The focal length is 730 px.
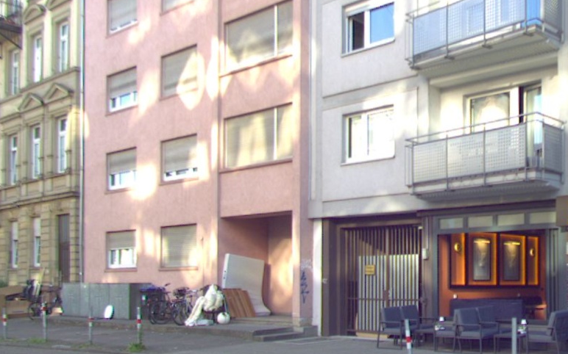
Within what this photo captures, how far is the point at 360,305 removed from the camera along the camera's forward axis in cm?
1939

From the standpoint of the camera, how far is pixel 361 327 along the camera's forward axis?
19.2m

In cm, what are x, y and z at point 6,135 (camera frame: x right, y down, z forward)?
(-1229, -168, 3627)

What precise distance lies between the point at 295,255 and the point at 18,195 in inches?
660

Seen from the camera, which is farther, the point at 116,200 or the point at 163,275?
the point at 116,200

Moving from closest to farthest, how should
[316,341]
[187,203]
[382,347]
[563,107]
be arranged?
1. [563,107]
2. [382,347]
3. [316,341]
4. [187,203]

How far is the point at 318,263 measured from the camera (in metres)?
20.0

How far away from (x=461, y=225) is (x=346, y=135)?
13.9ft

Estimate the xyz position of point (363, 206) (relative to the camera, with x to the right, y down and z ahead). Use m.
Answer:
(2.02, 0.72, 18.62)

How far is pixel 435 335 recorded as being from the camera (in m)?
15.1

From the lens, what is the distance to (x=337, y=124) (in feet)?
64.3

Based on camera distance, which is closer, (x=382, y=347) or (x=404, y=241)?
(x=382, y=347)

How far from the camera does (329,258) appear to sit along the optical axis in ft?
65.1

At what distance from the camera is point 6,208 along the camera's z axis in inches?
1391

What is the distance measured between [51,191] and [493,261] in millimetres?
19967

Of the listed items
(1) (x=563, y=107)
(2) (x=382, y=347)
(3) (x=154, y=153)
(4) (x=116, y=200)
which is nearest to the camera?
(1) (x=563, y=107)

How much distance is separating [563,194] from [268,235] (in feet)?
37.9

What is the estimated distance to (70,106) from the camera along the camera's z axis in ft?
102

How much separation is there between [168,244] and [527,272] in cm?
1227

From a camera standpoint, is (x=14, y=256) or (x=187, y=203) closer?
(x=187, y=203)

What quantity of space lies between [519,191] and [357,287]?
6202mm

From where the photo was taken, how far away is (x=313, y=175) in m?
20.3

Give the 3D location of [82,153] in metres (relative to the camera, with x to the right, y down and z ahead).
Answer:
(-7.67, -0.80, 30.61)
